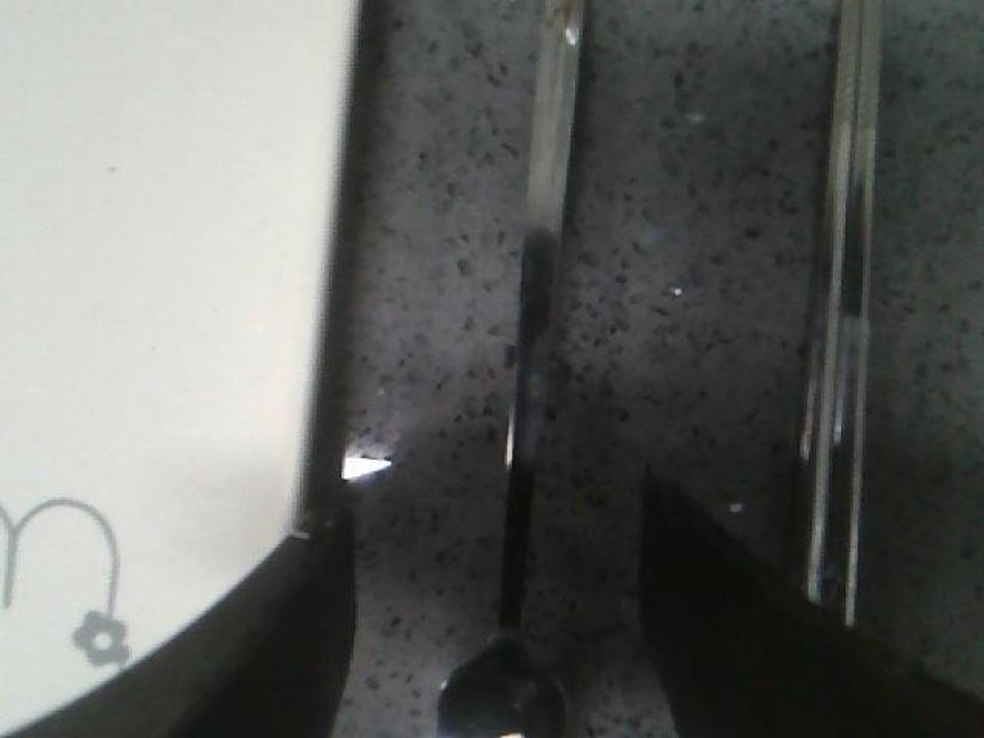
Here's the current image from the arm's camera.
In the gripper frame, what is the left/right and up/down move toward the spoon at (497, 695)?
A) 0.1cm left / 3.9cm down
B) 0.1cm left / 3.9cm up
A

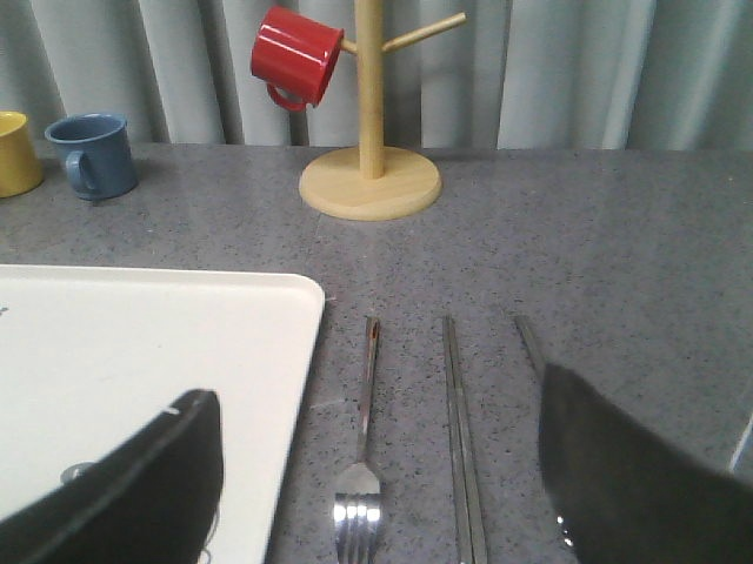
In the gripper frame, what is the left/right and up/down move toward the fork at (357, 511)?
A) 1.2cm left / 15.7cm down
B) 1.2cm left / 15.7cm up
A

